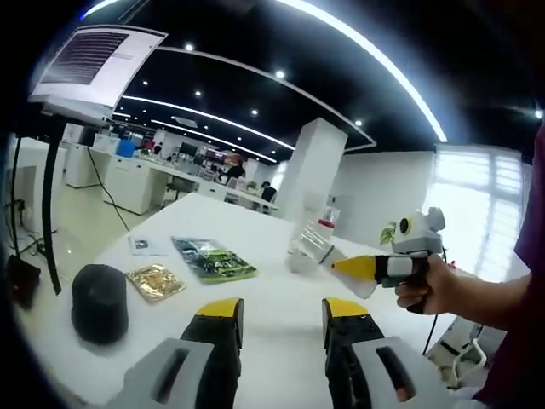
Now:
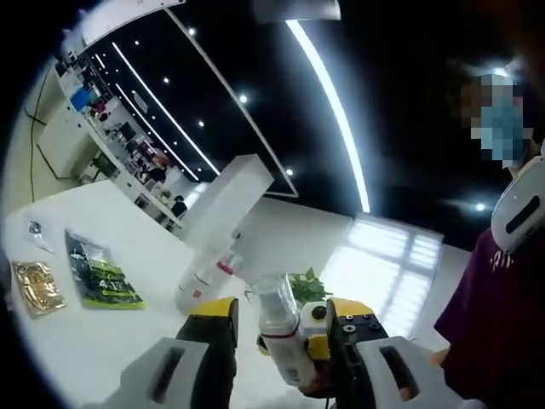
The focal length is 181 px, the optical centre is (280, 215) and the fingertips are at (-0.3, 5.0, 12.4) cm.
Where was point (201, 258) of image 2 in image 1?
[302, 222]
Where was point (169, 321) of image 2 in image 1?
[282, 281]
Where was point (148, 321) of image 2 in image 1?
[264, 283]
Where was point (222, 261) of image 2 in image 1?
[323, 218]
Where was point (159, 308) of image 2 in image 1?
[272, 272]
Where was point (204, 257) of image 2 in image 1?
[304, 218]
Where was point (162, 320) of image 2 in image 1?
[275, 281]
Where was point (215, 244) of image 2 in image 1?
[311, 202]
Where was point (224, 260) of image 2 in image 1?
[324, 216]
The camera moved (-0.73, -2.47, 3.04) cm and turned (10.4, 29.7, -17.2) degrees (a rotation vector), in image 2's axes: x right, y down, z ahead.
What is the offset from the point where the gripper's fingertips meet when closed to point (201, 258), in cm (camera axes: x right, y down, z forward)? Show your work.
In image 1: (302, 222)
Lens distortion: too large to triangulate
Depth by eye ≈ 33.1 cm
Right of the camera ≈ -15.9 cm
Down from the camera ≈ 8.6 cm
From the fingertips = (right, down, depth) - fingertips = (-15.9, 8.6, 33.1) - (-0.3, 5.0, 12.4) = (-15.6, 3.6, 20.7) cm
Between the fingers? no
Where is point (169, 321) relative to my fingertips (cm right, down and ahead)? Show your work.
In image 1: (282, 281)
Lens distortion: too large to triangulate
Depth by eye ≈ 20.7 cm
Right of the camera ≈ -17.5 cm
Down from the camera ≈ 16.6 cm
From the fingertips = (right, down, depth) - fingertips = (-17.5, 16.6, 20.7) - (-0.3, 5.0, 12.4) = (-17.2, 11.6, 8.3) cm
Between the fingers? no
